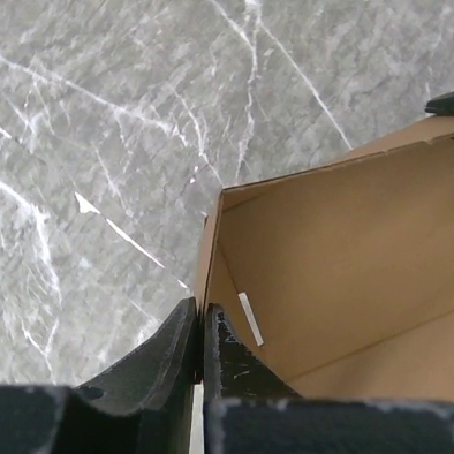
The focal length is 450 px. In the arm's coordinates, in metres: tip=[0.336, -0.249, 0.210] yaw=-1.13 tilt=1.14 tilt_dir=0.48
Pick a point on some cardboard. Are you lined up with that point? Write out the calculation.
Cardboard: pixel (413, 267)
Going straight down, the gripper lands at: (234, 347)
Gap right in the image ≈ 0.113 m
Gap up in the image ≈ 0.044 m
Image right, in the arm's axes = (cos(yaw), sin(yaw)) = (cos(-1.13), sin(-1.13)) = (0.427, -0.904)
Image up, in the arm's axes = (-sin(yaw), cos(yaw)) = (0.904, 0.427)
Move = gap right × image right + gap up × image up = 0.113 × (0.427, -0.904) + 0.044 × (0.904, 0.427) = (0.088, -0.083) m
Goal = tip + move = (0.336, -0.249) + (0.088, -0.083) = (0.424, -0.332) m
Length of the move = √(0.088² + (-0.083)²) = 0.121 m
Lined up (within 0.02 m)? 0.121 ≥ 0.02, so no
